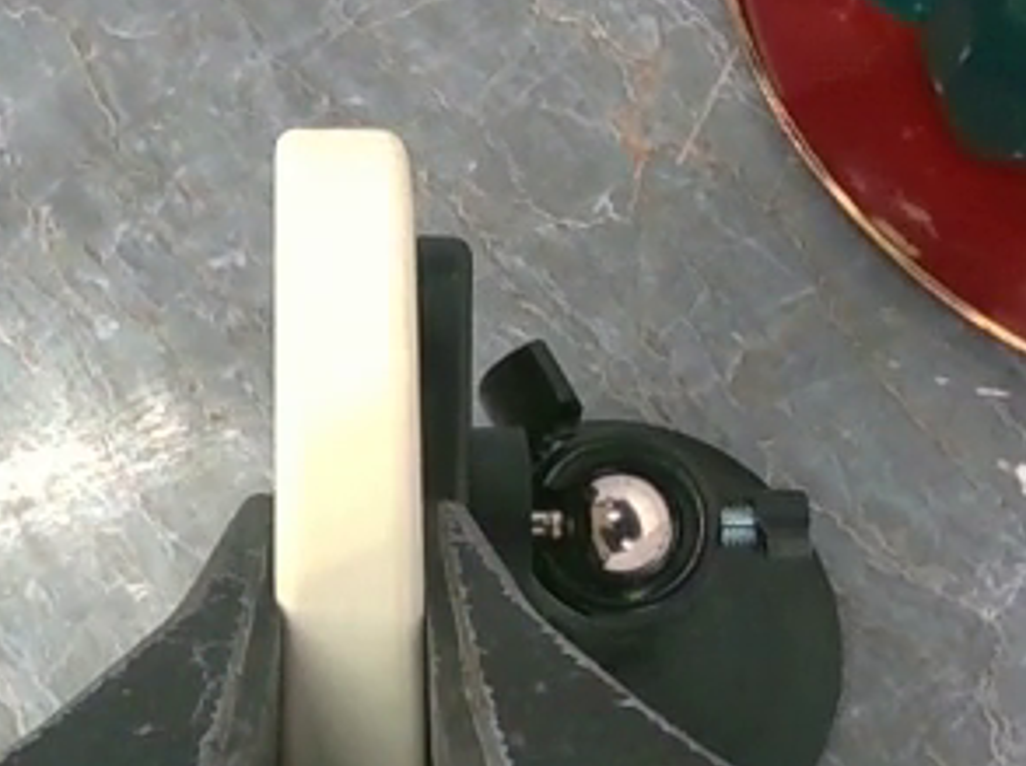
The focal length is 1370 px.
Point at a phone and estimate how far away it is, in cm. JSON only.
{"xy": [348, 386], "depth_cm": 11.2}
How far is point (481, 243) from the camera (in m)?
0.380
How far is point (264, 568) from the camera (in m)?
0.124
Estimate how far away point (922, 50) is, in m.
0.344
